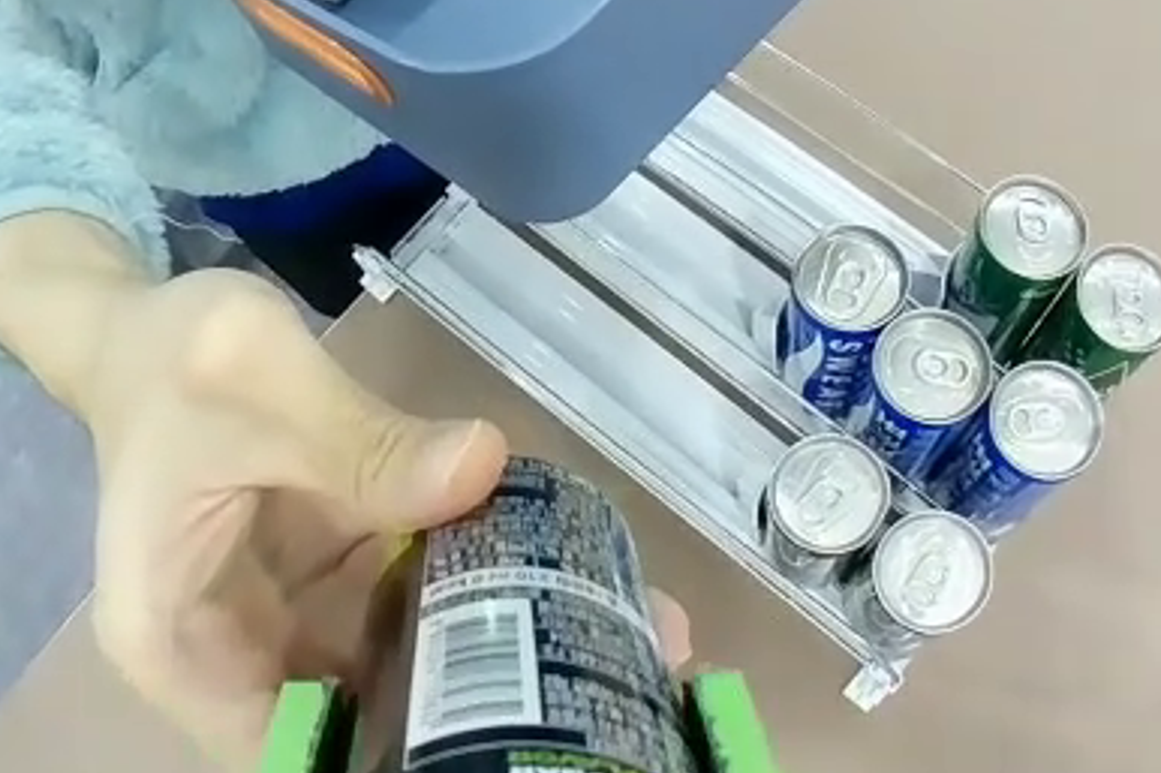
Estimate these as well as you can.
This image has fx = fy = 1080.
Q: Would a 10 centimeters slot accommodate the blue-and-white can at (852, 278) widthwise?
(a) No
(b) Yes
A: b
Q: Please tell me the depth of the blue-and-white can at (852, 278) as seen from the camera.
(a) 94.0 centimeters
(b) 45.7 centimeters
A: b
